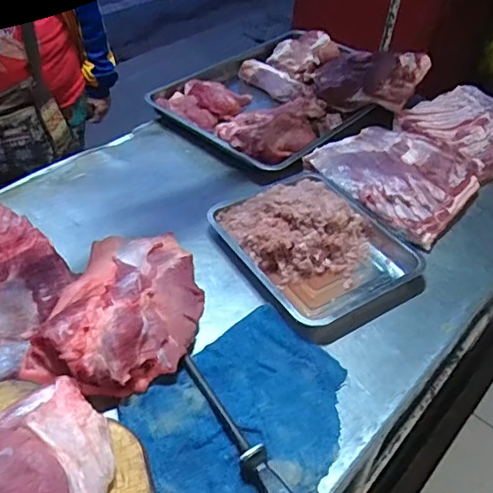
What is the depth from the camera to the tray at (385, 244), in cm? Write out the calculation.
Edge pixels: (207, 211), (423, 289)
True size parallel to the image plane: about 37.7 cm
Size in the image = sqrt((423 - 207)^2 + (289 - 211)^2) = 230 px
Focal length: about 520 px
Depth = focal length * true size / size in the image = 520 * 37.7 / 230 = 85.2 cm
